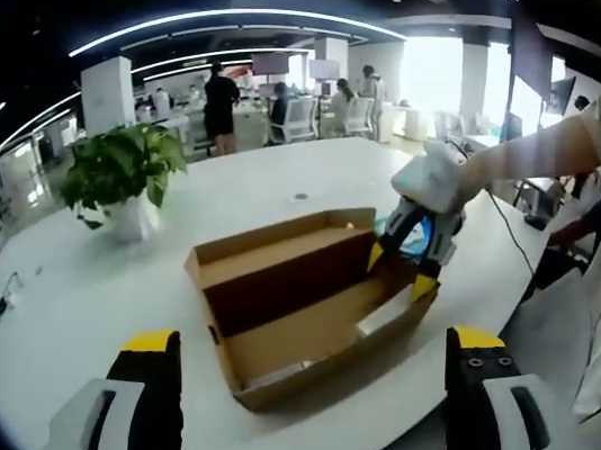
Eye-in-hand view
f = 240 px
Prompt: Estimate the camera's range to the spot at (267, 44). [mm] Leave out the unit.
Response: 5208

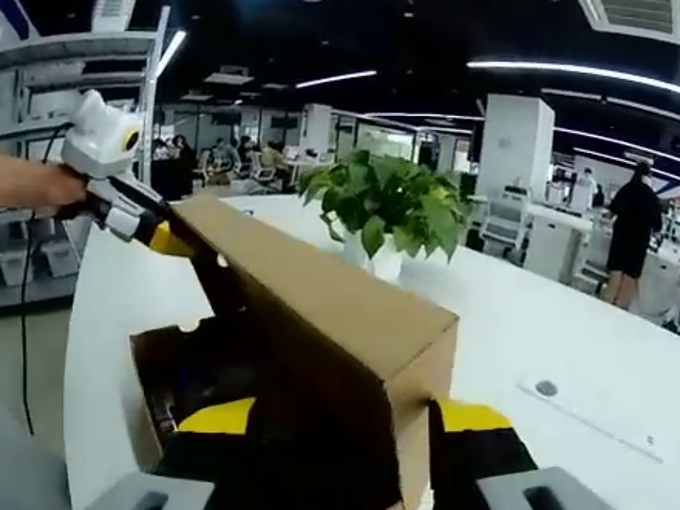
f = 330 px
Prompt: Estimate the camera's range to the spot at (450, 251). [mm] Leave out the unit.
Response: 657

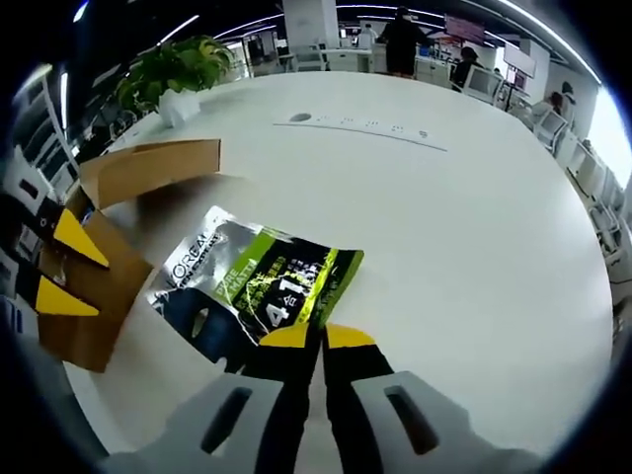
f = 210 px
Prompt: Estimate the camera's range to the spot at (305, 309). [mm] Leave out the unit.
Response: 135

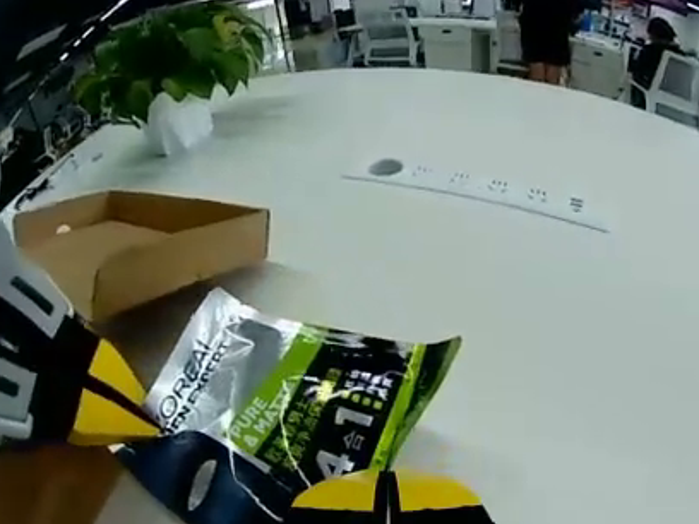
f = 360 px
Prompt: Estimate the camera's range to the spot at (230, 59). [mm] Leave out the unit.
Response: 529

